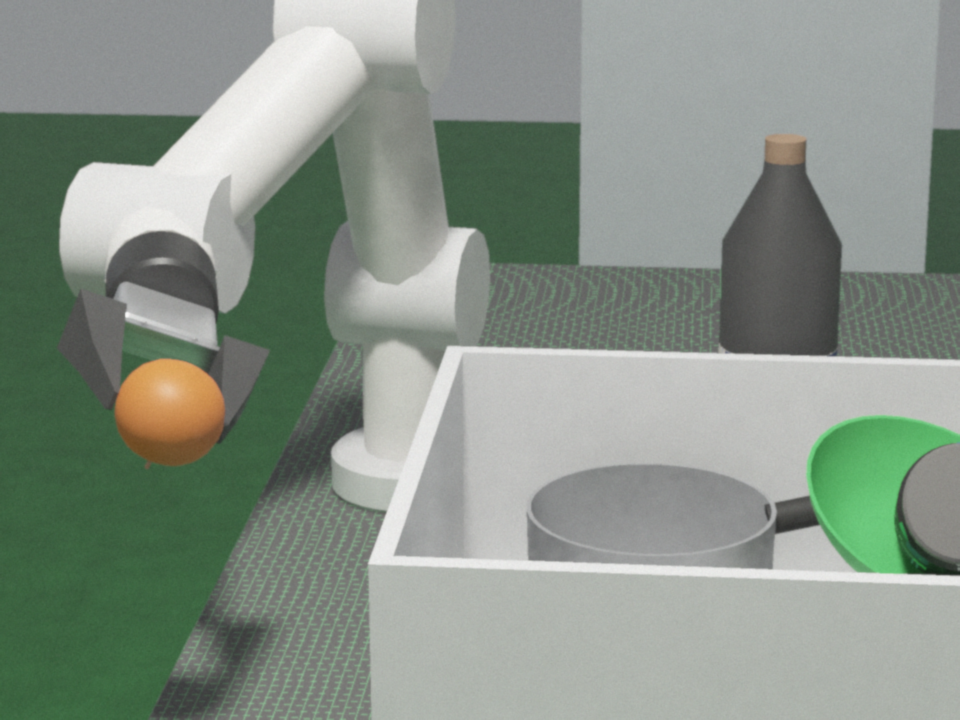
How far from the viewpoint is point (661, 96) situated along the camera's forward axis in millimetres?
3580

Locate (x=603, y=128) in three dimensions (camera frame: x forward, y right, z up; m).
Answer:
(3.604, 0.188, 0.352)

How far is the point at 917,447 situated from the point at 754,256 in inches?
7.56

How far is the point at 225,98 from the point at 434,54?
155 millimetres

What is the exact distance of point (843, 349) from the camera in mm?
2255

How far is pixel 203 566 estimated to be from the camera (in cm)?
337.8

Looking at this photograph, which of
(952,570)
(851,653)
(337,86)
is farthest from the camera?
(337,86)

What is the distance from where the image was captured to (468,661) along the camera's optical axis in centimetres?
135.3

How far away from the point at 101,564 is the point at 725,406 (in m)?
1.851

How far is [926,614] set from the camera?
1.316 meters

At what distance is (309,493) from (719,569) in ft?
2.087

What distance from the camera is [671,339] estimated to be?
228.7cm

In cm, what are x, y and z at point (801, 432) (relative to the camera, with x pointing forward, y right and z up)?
(169.9, 23.1, -5.2)

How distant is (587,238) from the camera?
366.1 centimetres

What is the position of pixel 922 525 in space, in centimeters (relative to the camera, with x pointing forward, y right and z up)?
(147.0, 27.5, -10.3)

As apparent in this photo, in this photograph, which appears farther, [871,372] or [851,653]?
[871,372]

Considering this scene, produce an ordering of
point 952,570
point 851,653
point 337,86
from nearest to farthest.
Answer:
point 851,653, point 952,570, point 337,86

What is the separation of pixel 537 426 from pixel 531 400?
0.067 ft

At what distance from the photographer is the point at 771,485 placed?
1.714 m

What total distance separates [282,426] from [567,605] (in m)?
2.624

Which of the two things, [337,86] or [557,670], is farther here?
[337,86]

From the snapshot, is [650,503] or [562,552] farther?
[650,503]

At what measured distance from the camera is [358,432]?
1940 mm
